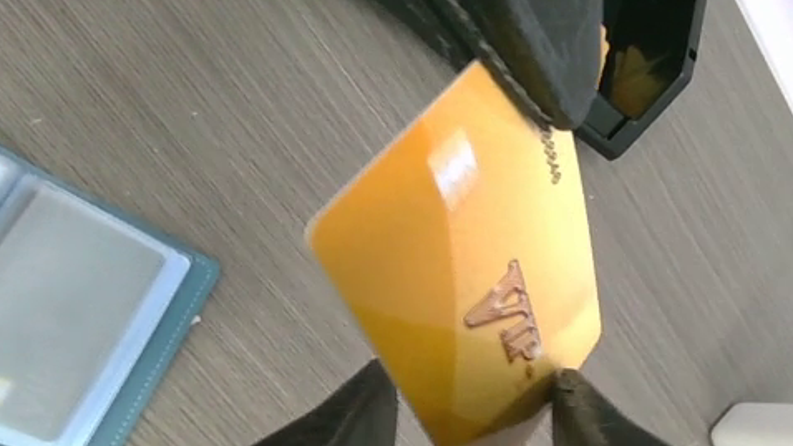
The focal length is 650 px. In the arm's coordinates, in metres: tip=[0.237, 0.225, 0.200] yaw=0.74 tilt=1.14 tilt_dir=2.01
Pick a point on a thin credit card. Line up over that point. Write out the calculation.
Thin credit card: at (453, 249)
Going straight down, the gripper lands at: (471, 377)
Error right in the image ~ -0.026 m
Error up in the image ~ 0.018 m
Image right, in the arm's axes = (cos(yaw), sin(yaw)) = (cos(0.74), sin(0.74)) = (0.738, 0.674)
Image up, in the arm's axes = (-sin(yaw), cos(yaw)) = (-0.674, 0.738)
Move = error right * image right + error up * image up = -0.026 * (0.738, 0.674) + 0.018 * (-0.674, 0.738) = (-0.031, -0.004) m
Goal = tip + move = (0.237, 0.225) + (-0.031, -0.004) = (0.206, 0.221) m
Distance to move = sqrt((-0.031)**2 + (-0.004)**2) = 0.031 m
Lined up already (within 0.02 m)? 0.031 >= 0.02, so no
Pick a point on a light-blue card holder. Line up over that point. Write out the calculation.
Light-blue card holder: at (77, 300)
Going straight down, the gripper lands at: (471, 377)
Error right in the image ~ -0.079 m
Error up in the image ~ 0.035 m
Image right, in the arm's axes = (cos(yaw), sin(yaw)) = (cos(0.74), sin(0.74)) = (0.738, 0.674)
Image up, in the arm's axes = (-sin(yaw), cos(yaw)) = (-0.674, 0.738)
Move = error right * image right + error up * image up = -0.079 * (0.738, 0.674) + 0.035 * (-0.674, 0.738) = (-0.082, -0.027) m
Goal = tip + move = (0.237, 0.225) + (-0.082, -0.027) = (0.155, 0.198) m
Distance to move = sqrt((-0.082)**2 + (-0.027)**2) = 0.086 m
Lined up already (within 0.02 m)? 0.086 >= 0.02, so no
